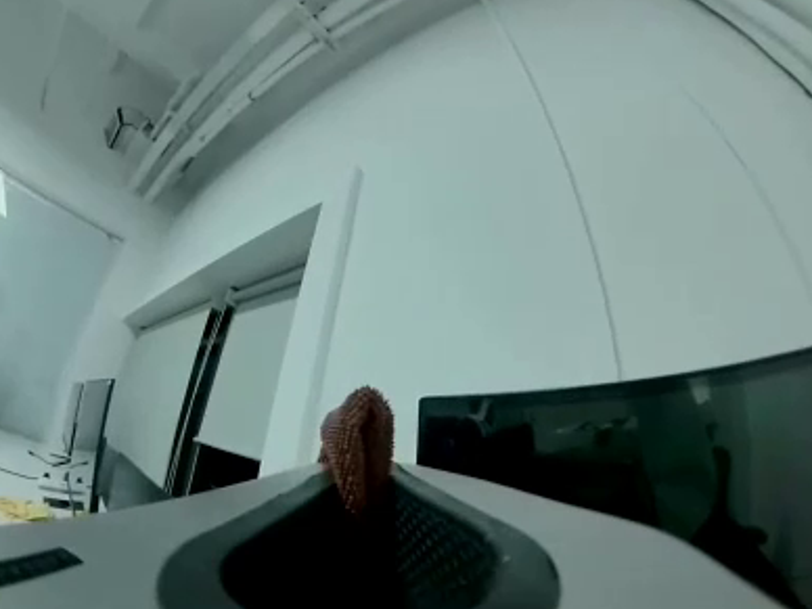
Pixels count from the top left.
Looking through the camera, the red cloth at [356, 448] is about 8.9 centimetres away.
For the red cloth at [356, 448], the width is 2.2 centimetres.
